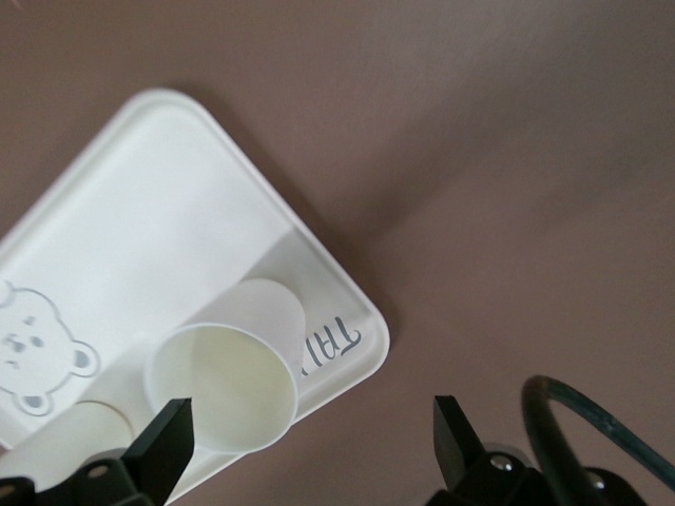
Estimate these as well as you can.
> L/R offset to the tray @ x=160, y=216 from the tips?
left: 10.2 cm
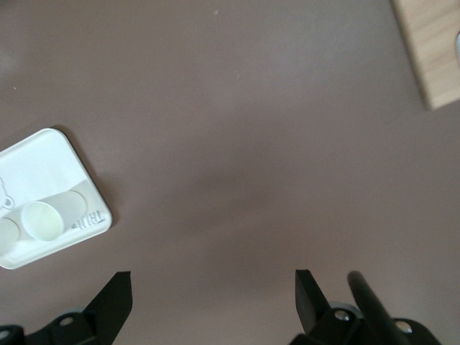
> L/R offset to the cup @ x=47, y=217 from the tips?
left: 31.0 cm
